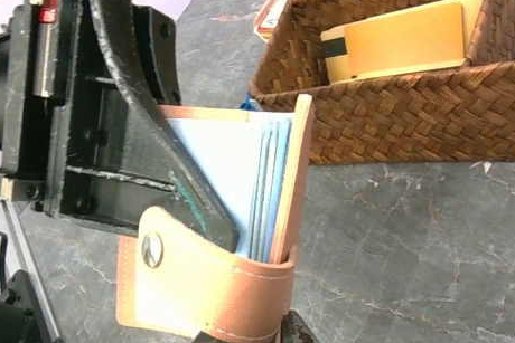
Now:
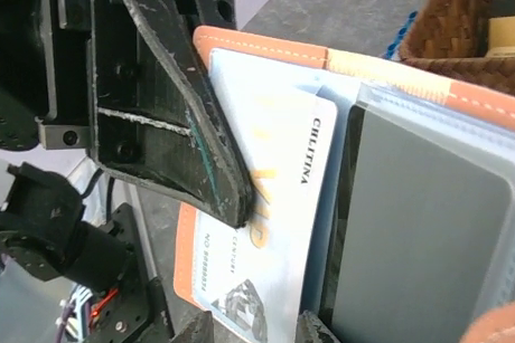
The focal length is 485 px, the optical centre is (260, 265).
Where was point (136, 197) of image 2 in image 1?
[31, 262]
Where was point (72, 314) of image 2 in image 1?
out of view
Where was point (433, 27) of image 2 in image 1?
[277, 68]
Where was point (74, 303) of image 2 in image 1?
out of view
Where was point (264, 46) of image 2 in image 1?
moved
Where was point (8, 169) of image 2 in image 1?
out of view
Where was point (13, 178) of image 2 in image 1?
out of view
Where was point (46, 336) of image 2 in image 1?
out of view
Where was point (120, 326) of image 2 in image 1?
out of view
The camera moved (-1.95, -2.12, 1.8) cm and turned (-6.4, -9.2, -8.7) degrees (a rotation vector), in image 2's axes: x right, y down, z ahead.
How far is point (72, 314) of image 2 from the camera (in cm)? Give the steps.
In image 1: out of view, so can't triangulate
Depth ≈ 56.5 cm
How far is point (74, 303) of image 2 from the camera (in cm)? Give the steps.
In image 1: out of view, so can't triangulate
Depth ≈ 56.7 cm
